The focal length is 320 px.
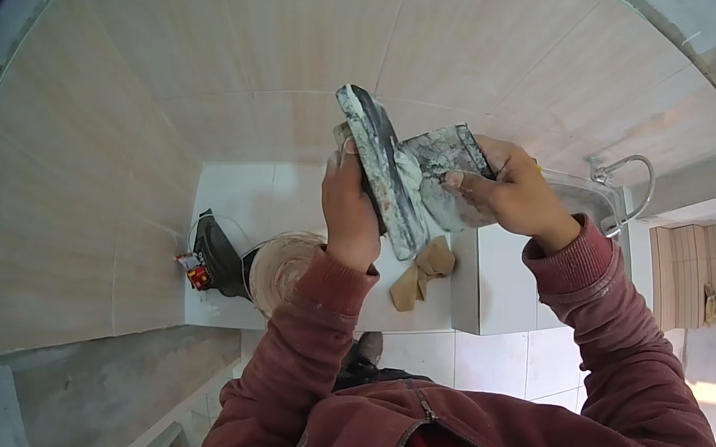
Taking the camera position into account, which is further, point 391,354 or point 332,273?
point 391,354

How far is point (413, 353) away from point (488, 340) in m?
0.452

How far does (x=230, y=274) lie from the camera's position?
0.805 m

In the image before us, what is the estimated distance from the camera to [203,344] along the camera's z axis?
0.973 meters

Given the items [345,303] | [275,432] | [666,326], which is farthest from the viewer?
[666,326]

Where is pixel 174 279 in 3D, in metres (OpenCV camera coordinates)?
(-0.548, 0.146, 0.803)

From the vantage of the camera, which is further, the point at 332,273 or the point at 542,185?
the point at 332,273

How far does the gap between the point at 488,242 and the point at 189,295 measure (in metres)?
0.873

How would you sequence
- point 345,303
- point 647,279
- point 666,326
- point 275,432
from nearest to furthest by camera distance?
point 275,432
point 345,303
point 647,279
point 666,326

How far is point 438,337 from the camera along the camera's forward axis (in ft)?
5.112

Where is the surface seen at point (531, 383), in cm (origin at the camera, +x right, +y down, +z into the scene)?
(109.5, 103.2, 160.8)

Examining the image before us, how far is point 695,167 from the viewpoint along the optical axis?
1.917 ft

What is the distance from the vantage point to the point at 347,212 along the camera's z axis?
0.262m

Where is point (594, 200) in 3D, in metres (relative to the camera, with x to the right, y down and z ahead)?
(0.876, -0.109, 0.933)

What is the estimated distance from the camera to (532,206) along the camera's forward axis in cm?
21.9

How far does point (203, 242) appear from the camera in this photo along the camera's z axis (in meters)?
0.828

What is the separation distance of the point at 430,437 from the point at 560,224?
213 millimetres

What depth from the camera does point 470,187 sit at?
25.2 cm

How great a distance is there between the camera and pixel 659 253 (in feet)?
4.720

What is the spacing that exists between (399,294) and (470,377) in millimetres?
1091

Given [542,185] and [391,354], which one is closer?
[542,185]

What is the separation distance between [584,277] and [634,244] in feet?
3.399

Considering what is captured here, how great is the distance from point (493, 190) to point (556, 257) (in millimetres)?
85
